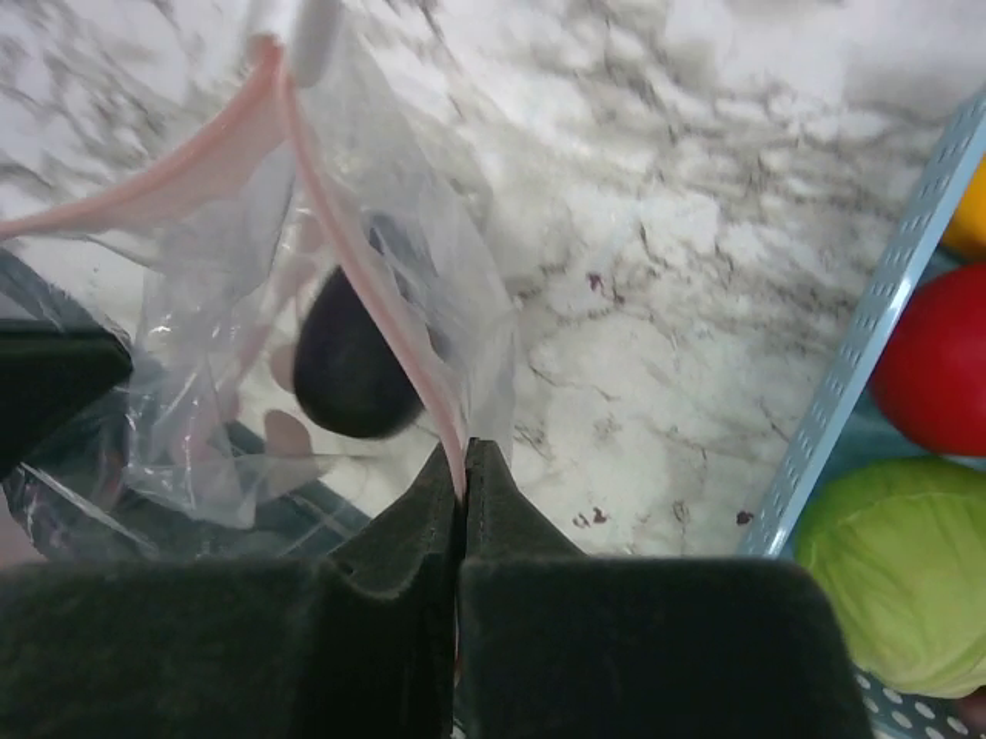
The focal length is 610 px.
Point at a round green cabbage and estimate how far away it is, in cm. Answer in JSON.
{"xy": [888, 538], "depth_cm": 23.4}
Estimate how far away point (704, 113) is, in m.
0.301
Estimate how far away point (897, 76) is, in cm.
27.4
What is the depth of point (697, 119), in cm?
30.3
